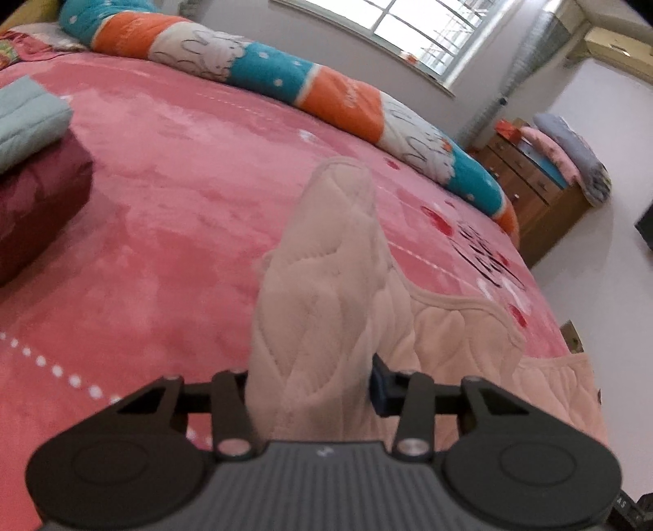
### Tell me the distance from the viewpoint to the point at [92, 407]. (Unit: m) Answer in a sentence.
That's 0.14 m.

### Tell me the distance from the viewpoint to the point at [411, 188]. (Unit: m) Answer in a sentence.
That's 0.64 m.

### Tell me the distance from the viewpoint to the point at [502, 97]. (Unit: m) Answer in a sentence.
That's 1.59 m.

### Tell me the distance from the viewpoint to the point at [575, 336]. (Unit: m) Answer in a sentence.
That's 1.19 m.

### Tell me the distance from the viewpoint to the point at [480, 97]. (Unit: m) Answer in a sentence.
That's 1.70 m.

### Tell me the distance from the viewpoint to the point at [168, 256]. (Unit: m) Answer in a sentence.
That's 0.24 m.

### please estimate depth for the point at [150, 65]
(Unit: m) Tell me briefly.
About 0.51 m from the camera.

